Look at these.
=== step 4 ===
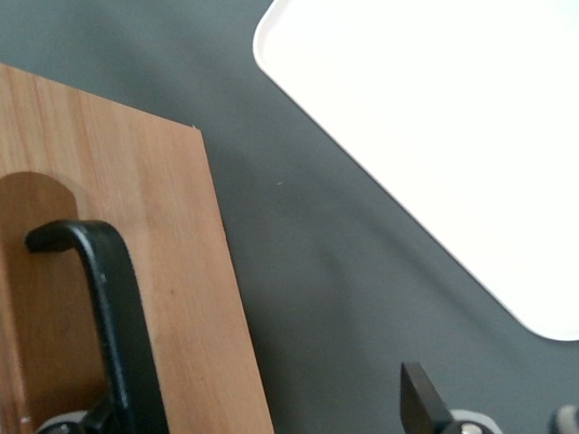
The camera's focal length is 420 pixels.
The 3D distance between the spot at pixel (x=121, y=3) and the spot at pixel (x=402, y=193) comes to 40.7 centimetres.
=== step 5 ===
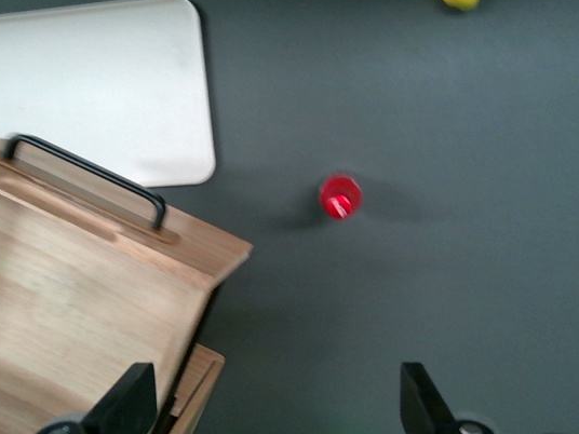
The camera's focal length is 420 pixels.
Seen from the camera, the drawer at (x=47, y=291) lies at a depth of 40.4 centimetres.
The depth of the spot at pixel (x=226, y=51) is 60.7 centimetres.
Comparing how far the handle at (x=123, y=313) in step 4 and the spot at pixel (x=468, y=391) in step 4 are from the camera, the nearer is the handle at (x=123, y=313) in step 4.
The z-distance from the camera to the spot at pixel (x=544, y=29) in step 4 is 29.6 centimetres.
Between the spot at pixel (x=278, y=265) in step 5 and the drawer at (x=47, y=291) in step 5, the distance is 33.5 centimetres.
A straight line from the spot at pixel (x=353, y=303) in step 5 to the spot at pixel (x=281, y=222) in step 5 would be 17.3 centimetres long.
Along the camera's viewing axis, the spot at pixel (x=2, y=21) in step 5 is 63.3 centimetres out.
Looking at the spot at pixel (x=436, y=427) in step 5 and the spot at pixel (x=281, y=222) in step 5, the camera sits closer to the spot at pixel (x=436, y=427) in step 5.
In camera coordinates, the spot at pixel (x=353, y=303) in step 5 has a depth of 65.6 centimetres.
